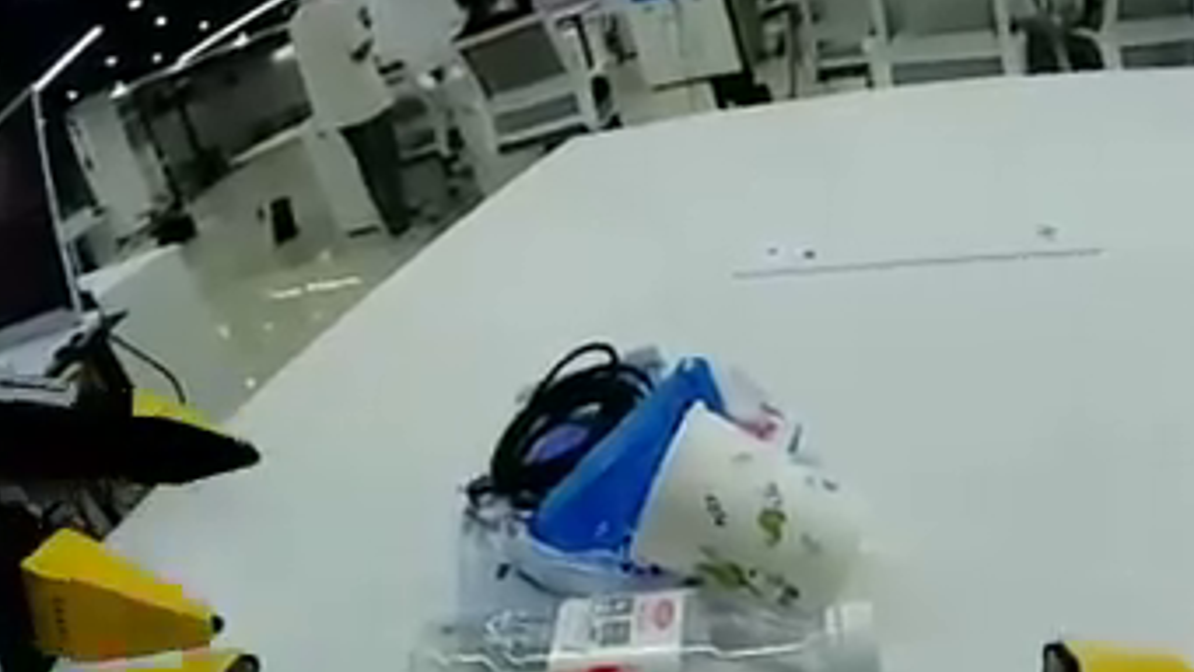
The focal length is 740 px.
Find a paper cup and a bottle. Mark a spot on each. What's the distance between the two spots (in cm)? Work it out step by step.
Paper cup: pixel (744, 519), depth ≈ 26.8 cm
Bottle: pixel (681, 666), depth ≈ 23.4 cm
Offset across the image ≈ 5.0 cm
Depth offset = 26.8 − 23.4 = 3.4 cm
Total distance = √(offset across the image² + depth offset²) = √(5.0² + 3.4²) = 6.0 cm
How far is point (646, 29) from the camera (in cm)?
491.8
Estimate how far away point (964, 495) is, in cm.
32.0
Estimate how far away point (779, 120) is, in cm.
102.6
